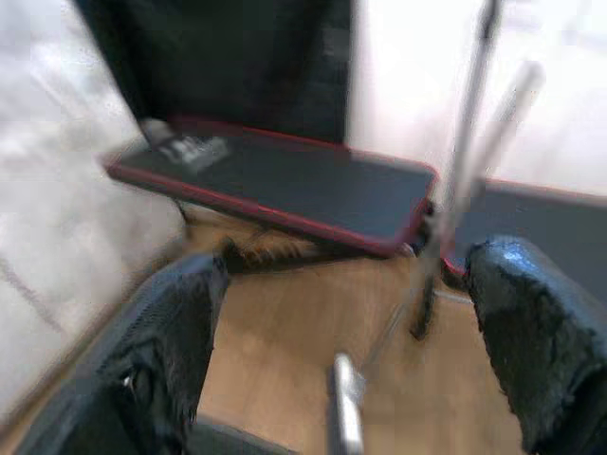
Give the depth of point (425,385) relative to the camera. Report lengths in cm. I'd say 88.4 cm.
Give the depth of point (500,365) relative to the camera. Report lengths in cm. I'd say 8.8 cm.
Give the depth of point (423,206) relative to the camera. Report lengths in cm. I'd say 66.9 cm.
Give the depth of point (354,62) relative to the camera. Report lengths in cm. I'd say 90.0 cm.
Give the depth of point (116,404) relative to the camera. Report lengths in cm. I'd say 8.4 cm.
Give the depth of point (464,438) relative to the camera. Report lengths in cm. I'd say 79.9 cm.
